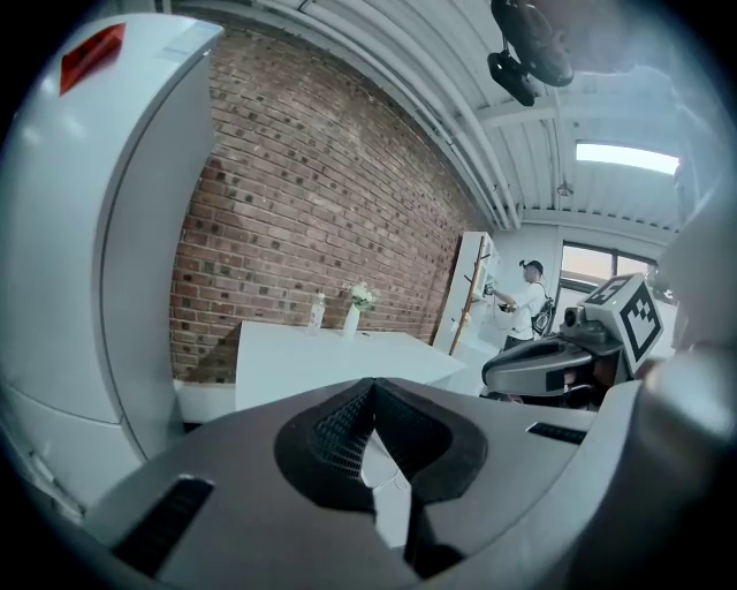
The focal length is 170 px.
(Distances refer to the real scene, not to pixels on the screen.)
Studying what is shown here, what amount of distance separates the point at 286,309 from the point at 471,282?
1.37 meters

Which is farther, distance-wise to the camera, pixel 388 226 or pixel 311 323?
pixel 388 226

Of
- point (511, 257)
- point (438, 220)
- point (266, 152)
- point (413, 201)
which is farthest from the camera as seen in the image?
point (511, 257)

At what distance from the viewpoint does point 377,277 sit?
118.9 cm

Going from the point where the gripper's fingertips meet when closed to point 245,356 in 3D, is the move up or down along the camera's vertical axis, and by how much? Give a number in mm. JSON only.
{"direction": "down", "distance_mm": 154}

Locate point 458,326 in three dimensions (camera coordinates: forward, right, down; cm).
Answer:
(133.6, 73.5, 27.4)

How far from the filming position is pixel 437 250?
156.6 centimetres

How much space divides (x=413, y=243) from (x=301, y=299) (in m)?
0.95

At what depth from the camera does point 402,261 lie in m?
1.31

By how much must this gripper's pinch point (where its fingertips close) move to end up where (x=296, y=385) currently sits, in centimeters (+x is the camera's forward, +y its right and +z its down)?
(33.4, -21.9, 21.0)

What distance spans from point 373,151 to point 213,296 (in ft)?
4.02

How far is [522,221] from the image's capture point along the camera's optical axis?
209.8cm

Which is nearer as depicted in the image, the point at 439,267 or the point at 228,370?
the point at 228,370

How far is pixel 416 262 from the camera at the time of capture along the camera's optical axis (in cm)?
141.4

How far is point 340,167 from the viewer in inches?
33.43

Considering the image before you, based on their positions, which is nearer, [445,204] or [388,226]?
[388,226]

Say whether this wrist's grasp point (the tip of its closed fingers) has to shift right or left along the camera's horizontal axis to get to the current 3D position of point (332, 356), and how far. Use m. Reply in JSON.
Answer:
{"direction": "left", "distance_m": 0.165}

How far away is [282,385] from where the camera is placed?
42.2 centimetres

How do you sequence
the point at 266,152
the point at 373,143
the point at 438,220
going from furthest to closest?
1. the point at 438,220
2. the point at 373,143
3. the point at 266,152

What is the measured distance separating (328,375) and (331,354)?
166 millimetres

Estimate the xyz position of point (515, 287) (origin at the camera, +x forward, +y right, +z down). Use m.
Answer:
(2.183, 2.194, -0.093)

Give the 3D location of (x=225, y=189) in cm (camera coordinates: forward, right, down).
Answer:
(55.8, -63.1, -45.4)

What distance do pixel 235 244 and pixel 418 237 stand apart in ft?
4.11

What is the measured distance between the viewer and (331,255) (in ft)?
3.11

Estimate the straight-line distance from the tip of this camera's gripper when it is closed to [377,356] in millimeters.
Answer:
751

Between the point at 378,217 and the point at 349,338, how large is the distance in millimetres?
782

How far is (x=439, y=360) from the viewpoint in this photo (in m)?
0.97
